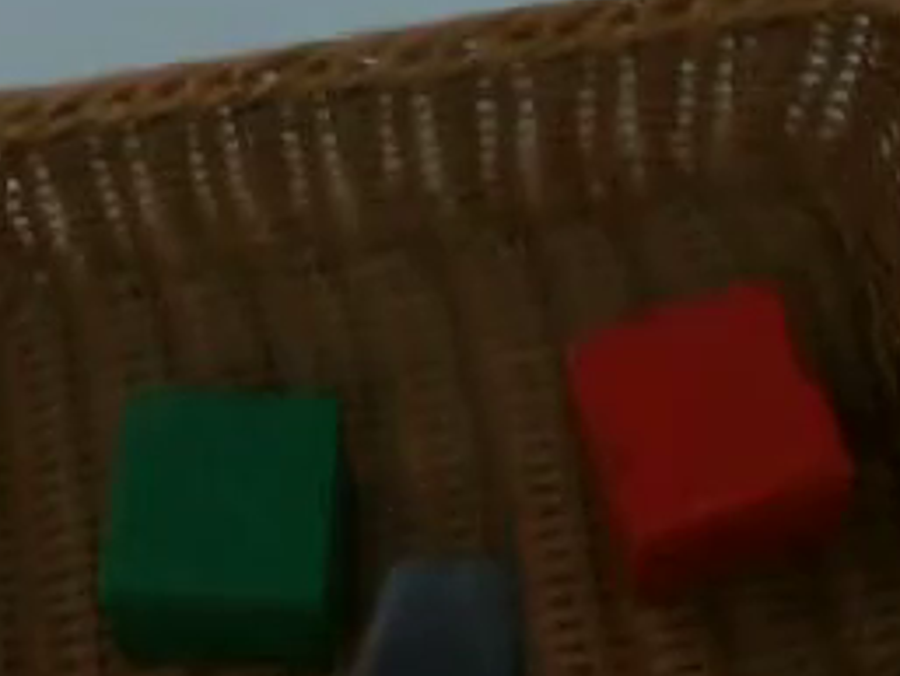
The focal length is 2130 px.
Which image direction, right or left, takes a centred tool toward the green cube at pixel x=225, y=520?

left

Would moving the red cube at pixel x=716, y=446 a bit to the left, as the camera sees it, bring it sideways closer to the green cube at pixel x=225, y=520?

yes

